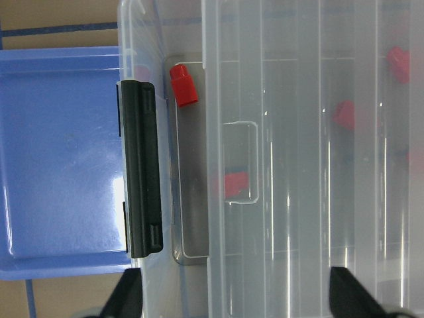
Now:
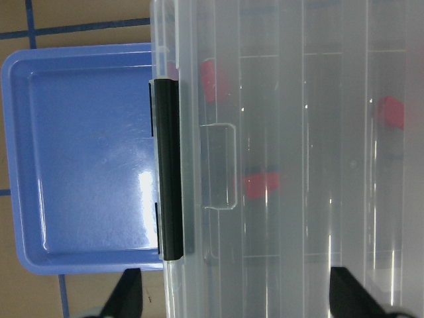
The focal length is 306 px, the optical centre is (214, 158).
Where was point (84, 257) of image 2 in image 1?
[52, 261]
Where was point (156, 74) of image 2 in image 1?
[123, 76]
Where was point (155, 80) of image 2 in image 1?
[122, 81]
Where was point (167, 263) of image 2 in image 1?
[135, 261]
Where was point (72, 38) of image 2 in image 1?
[40, 40]
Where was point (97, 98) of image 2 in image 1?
[65, 100]
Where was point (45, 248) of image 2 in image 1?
[11, 253]
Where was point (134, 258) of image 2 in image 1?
[105, 260]
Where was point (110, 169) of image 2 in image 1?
[79, 172]
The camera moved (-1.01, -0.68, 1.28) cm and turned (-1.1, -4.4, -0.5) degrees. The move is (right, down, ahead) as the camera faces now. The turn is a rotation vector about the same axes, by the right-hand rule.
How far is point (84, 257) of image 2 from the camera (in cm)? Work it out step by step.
In image 1: (52, 261)
Lens distortion: small
Corrected for the turn = (52, 261) rotated by (1.1, 4.4, 0.5) degrees = (81, 250)
Disparity in y = 250 - 257 = -7 px, too small to triangulate
Estimated depth ~ 47.6 cm
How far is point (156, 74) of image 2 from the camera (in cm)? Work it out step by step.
In image 1: (123, 76)
Lens distortion: small
Corrected for the turn = (123, 76) rotated by (1.1, 4.4, 0.5) degrees = (148, 71)
Disparity in x = 148 - 156 = -8 px, too small to triangulate
Estimated depth ~ 30.2 cm
